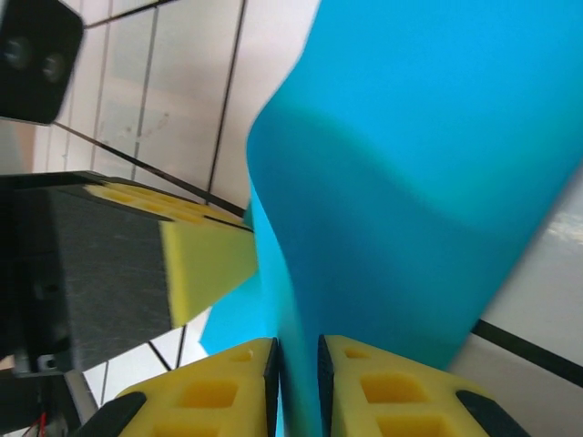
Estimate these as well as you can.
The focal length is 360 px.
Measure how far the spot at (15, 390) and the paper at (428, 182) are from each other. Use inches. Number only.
17.3

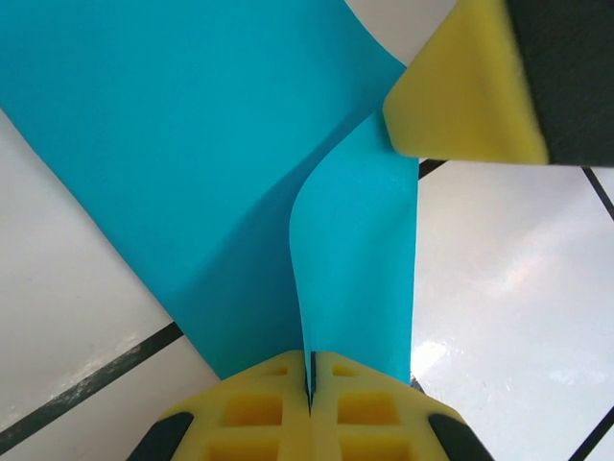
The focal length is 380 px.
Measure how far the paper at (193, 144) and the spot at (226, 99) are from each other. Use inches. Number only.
0.6

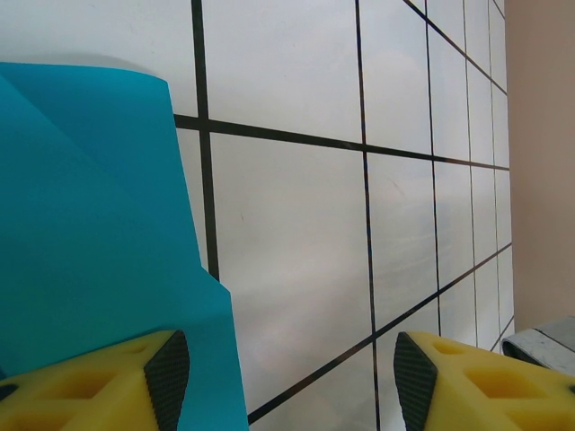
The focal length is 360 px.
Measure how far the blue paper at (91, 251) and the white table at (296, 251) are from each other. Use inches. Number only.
3.2

